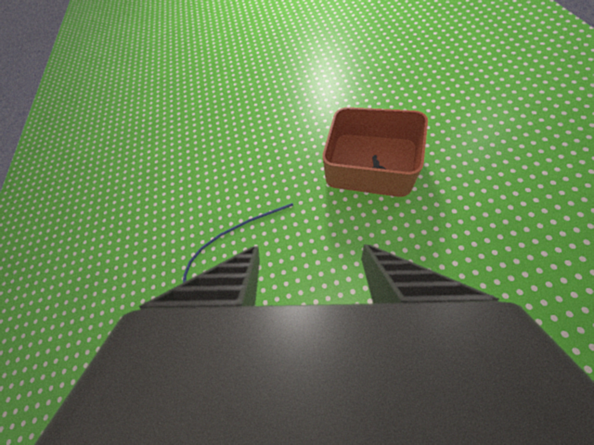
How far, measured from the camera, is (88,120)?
52.2 centimetres

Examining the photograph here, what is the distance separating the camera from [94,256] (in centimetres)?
37.5

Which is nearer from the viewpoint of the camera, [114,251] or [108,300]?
[108,300]

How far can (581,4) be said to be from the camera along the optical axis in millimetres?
1277

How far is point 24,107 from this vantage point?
1.855 m

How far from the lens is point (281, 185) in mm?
366

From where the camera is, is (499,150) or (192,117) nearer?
(499,150)

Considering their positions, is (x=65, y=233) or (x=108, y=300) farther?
(x=65, y=233)

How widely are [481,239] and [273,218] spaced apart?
0.256 meters

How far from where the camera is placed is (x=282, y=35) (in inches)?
20.56

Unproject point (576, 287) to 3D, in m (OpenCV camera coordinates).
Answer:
(0.286, 0.067, 0.251)

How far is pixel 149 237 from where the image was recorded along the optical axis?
37.1 centimetres

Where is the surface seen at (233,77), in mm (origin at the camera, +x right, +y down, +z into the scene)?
(-128, -292, 494)

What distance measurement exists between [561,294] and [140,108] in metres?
0.716

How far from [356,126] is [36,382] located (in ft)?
1.779

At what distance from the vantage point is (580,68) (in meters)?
0.357

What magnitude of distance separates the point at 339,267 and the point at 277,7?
62.4cm

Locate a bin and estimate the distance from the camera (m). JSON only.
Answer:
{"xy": [380, 140], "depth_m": 0.365}
